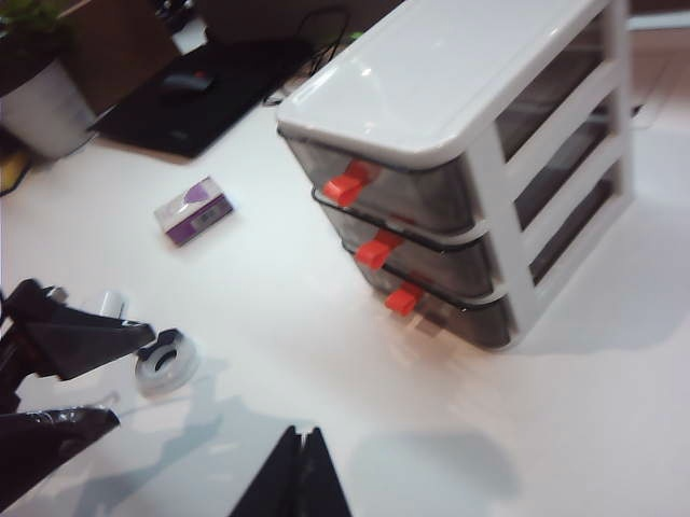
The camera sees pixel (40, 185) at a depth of 814 mm.
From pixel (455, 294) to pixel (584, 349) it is 85 mm.
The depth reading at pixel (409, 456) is 285 mm.
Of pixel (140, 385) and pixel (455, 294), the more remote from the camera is pixel (140, 385).
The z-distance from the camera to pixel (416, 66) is 269 mm.
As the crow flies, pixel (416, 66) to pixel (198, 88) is 563 mm.
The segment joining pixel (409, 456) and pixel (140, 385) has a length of 240 mm.
